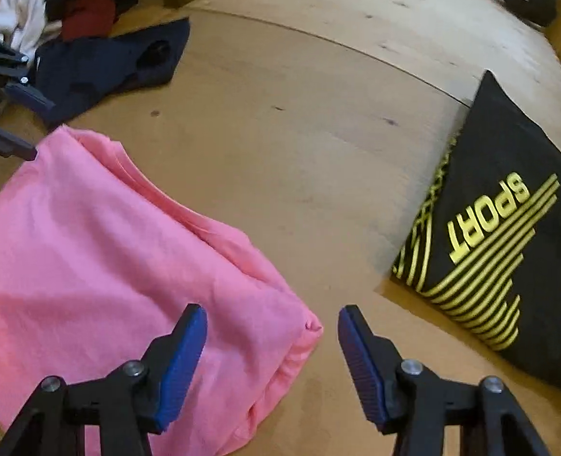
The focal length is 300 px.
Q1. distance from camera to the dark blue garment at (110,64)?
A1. 229 millimetres

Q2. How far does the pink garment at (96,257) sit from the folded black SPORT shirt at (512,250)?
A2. 270 millimetres

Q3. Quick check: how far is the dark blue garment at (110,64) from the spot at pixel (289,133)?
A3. 203 millimetres

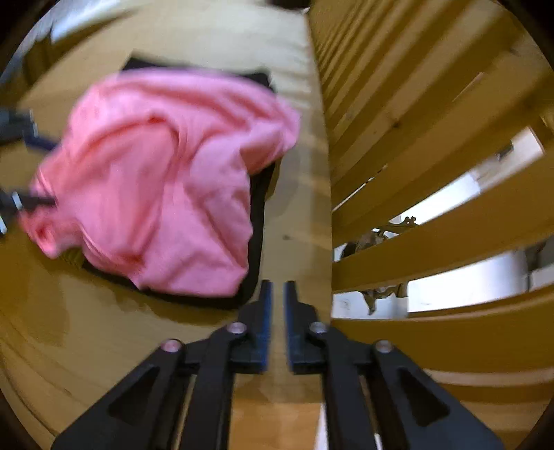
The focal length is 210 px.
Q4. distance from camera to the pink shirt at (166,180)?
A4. 128 millimetres

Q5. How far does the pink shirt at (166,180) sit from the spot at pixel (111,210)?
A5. 44 millimetres

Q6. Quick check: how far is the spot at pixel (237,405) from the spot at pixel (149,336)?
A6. 86 millimetres

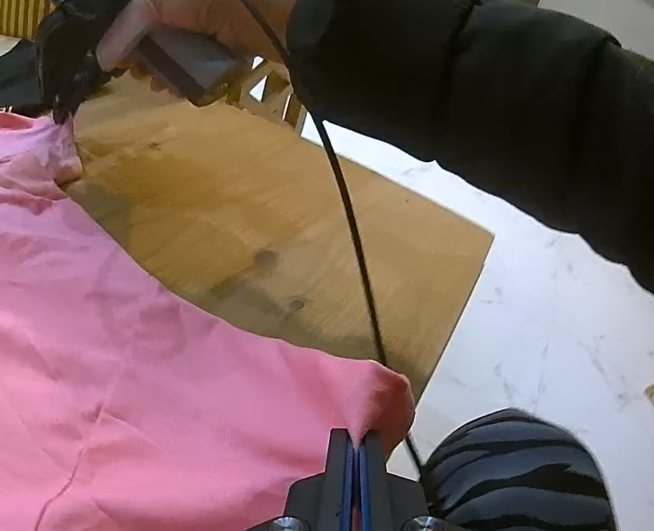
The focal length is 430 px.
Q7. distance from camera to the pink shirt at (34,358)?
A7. 170 millimetres

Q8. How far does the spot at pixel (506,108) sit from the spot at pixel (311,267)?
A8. 160 millimetres

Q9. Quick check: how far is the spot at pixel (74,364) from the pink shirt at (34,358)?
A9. 23 millimetres

